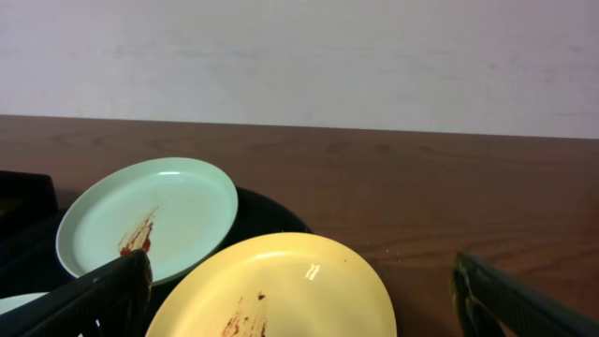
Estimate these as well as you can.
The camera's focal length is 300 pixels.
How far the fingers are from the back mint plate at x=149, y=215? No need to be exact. 29 centimeters
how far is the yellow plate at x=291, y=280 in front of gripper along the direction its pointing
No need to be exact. 12 centimeters
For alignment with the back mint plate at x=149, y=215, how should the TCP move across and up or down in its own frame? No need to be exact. left by 17 centimeters / down by 12 centimeters
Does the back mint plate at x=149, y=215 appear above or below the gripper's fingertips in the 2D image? above
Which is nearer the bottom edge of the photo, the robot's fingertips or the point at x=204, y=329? the point at x=204, y=329
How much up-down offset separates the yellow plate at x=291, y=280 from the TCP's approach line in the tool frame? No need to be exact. down by 12 centimeters
